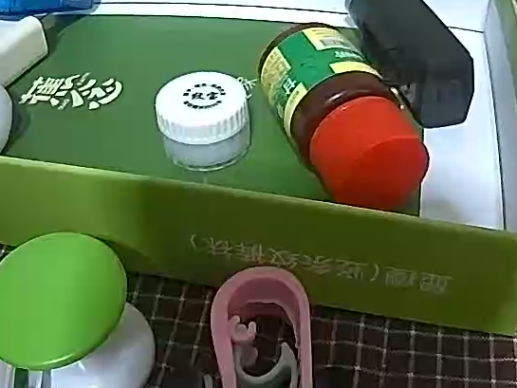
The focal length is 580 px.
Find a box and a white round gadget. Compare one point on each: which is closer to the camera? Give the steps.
Box: at (479, 248), depth ≈ 11.0 cm
White round gadget: at (205, 106), depth ≈ 16.0 cm
Depths: 11.0 < 16.0
Answer: box
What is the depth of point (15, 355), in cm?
10.6
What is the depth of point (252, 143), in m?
0.18
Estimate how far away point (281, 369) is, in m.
0.13
